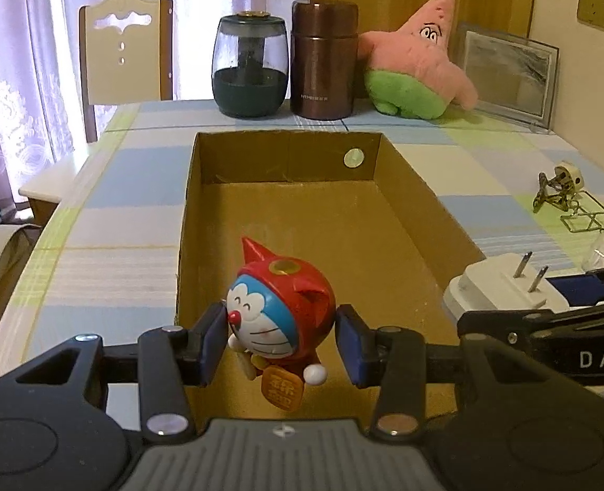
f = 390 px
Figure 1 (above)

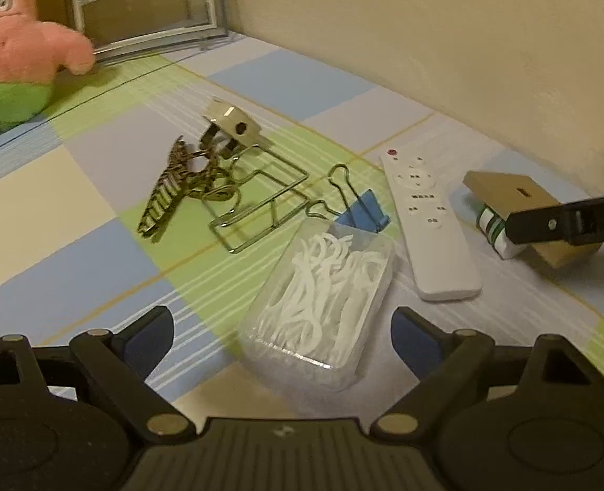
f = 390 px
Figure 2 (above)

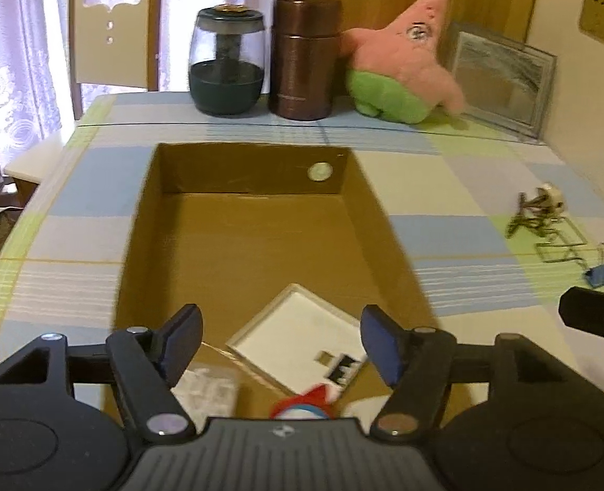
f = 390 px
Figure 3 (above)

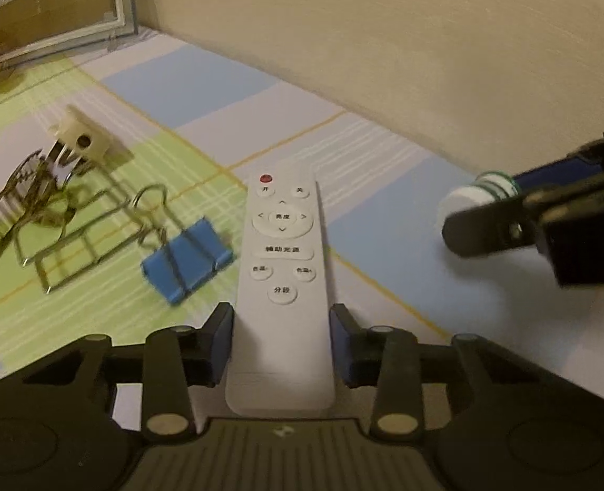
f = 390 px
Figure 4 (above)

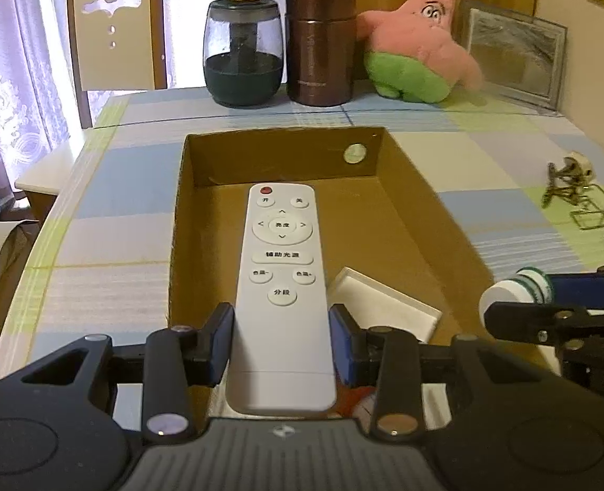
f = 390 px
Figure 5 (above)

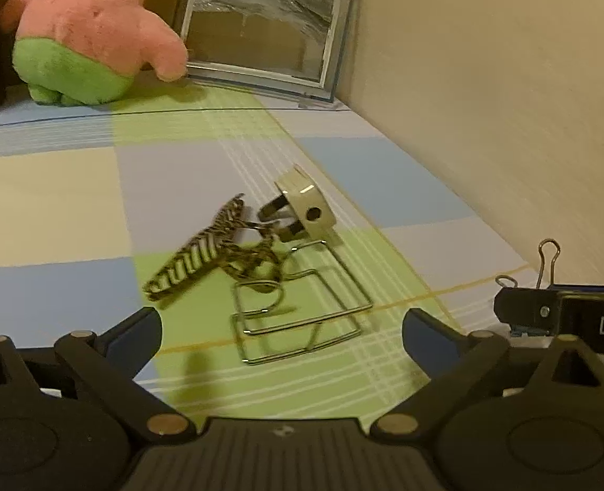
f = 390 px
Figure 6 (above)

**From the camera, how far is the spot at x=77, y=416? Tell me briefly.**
It's roughly 57 millimetres from the lens.

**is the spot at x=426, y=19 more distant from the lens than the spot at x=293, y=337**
yes

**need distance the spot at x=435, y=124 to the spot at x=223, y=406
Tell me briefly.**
About 330 millimetres.

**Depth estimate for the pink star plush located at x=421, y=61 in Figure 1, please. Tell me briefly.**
The depth is 560 millimetres.

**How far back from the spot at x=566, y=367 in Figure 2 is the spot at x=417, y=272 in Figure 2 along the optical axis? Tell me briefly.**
Roughly 132 millimetres.

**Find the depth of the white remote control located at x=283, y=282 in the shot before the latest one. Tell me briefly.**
It's 164 millimetres away.

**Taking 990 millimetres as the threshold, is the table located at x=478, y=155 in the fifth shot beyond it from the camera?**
no

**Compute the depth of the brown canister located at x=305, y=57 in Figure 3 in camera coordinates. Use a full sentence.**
The camera is 535 millimetres from the brown canister located at x=305, y=57 in Figure 3.

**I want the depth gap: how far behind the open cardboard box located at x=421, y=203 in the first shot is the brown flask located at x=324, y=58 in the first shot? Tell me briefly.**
204 millimetres, approximately.

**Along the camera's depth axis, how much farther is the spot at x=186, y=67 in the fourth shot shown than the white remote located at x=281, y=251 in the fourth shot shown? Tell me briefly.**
By about 168 millimetres.

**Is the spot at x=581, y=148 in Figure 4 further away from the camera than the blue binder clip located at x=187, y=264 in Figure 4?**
no

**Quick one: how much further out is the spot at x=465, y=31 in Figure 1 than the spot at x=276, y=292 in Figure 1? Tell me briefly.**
Looks like 495 millimetres.

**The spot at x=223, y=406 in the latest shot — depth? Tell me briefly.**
Roughly 164 millimetres.

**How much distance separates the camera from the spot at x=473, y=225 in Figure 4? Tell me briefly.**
Around 134 millimetres.

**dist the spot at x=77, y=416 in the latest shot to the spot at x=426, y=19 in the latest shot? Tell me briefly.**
Roughly 424 millimetres in a straight line.

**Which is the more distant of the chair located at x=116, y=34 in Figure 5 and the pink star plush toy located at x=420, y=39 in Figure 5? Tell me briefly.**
The chair, it's more distant.

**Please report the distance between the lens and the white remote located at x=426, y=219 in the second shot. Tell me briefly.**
That's 235 millimetres.

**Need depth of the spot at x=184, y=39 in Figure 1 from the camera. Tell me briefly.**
Around 1289 millimetres.

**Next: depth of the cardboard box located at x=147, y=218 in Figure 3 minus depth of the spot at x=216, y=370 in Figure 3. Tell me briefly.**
It's 75 millimetres farther away.

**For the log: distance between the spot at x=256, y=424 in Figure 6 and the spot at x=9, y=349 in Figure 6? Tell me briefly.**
Around 63 millimetres, point to point.

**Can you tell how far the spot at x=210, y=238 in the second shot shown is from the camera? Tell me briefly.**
Around 250 millimetres.

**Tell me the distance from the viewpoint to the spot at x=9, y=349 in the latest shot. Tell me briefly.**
Approximately 73 millimetres.

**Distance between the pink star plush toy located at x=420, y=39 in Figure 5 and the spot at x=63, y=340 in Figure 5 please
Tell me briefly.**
About 588 millimetres apart.

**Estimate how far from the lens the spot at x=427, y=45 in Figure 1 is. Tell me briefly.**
It's 565 millimetres away.

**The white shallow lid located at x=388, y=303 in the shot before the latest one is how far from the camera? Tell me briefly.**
307 millimetres from the camera.

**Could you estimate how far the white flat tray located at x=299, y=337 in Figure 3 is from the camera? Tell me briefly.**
305 millimetres or so.

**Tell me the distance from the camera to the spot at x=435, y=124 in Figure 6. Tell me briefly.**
Looks like 371 millimetres.

